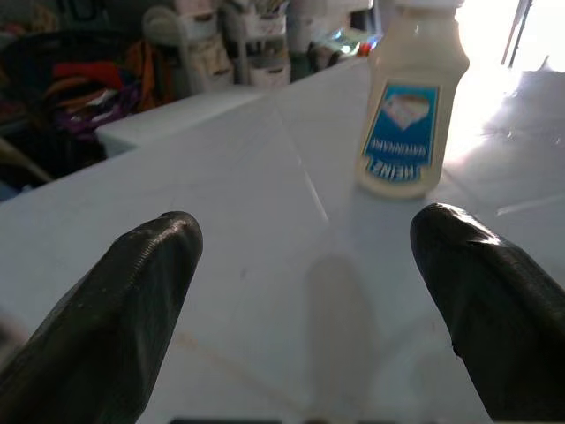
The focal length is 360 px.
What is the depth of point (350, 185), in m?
0.291
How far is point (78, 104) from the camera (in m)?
1.250
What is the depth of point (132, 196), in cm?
29.2
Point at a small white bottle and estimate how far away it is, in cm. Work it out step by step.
Position in the image: (418, 64)
Edge pixels: (369, 92), (452, 101)
Size in pixels = √((452 - 369)² + (101 - 92)²) = 83 px
Real size ≈ 4.7 cm
Distance = focal length · real size / size in pixels = 360 · 4.7 / 83 = 20.4 cm
